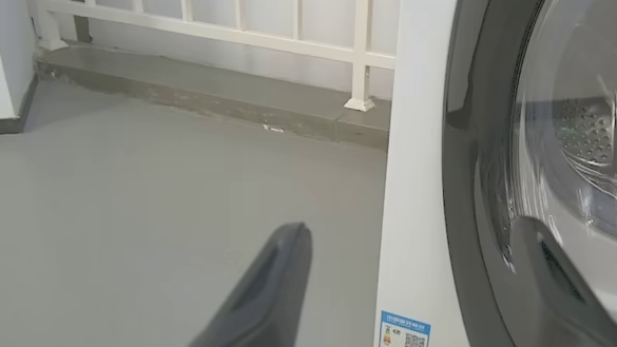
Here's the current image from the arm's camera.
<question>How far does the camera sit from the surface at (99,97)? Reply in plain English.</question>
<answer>The z-distance from the camera to the surface at (99,97) is 1.61 metres.</answer>
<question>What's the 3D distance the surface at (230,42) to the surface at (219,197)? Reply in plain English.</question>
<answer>Measured in 3D, the distance from the surface at (230,42) to the surface at (219,197) is 0.58 metres.</answer>
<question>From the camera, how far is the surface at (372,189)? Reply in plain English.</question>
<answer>In this image, the depth of the surface at (372,189) is roughly 1.12 metres.</answer>
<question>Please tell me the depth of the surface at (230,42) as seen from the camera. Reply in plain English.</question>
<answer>From the look of it, the surface at (230,42) is 1.52 metres from the camera.</answer>
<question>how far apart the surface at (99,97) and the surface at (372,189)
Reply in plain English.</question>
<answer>Measured point to point, the surface at (99,97) and the surface at (372,189) are 0.89 metres apart.</answer>
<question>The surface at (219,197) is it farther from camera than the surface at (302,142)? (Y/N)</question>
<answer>N</answer>
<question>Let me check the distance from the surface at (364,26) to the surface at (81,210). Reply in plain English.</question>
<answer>The segment joining the surface at (364,26) and the surface at (81,210) has a length of 0.69 metres.</answer>
